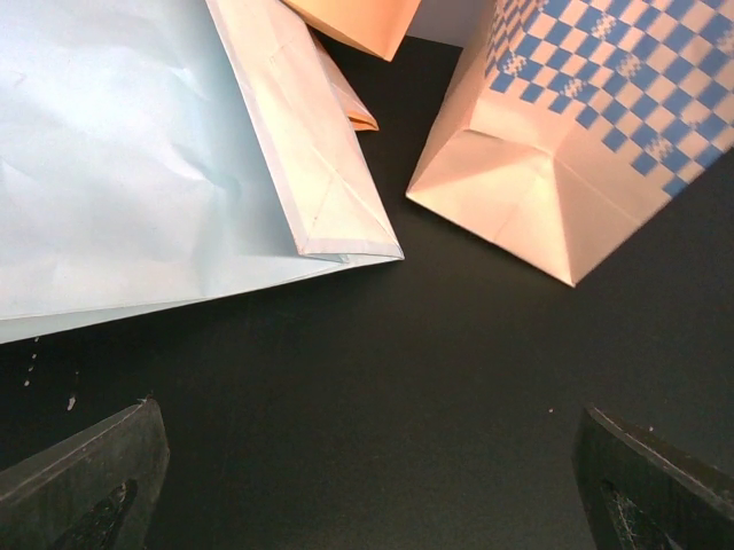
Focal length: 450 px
- Give me the depth of pixel (499, 493). A rough figure will do.
- It's about 24 cm away.
- Find the depth of pixel (374, 476). A rough figure will do.
- Somewhere near 22 cm.
- Depth reading at pixel (101, 62)? A rough figure will do.
- Its depth is about 24 cm.
- Which is at less depth: pixel (716, 182) or pixel (575, 227)?
- It's pixel (575, 227).
- Estimate how far from the lens pixel (112, 518) is. A rough figure will do.
- It's roughly 8 cm from the lens.
- Range to pixel (613, 425)? A rough figure will do.
- About 8 cm from the camera.
